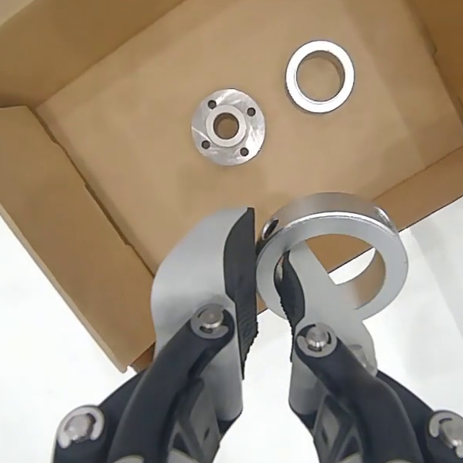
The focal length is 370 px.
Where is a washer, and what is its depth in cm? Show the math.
Position in the image: (313, 48)
Endpoints: (320, 40), (320, 113)
Apparent size = 113 − 40 = 73 px
Physical size ≈ 5.1 cm
Distance = focal length × physical size ÷ apparent size = 370 × 5.1 ÷ 73 = 25.8 cm
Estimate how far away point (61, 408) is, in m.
0.335
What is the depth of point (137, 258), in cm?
29.8
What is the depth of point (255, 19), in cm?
26.9
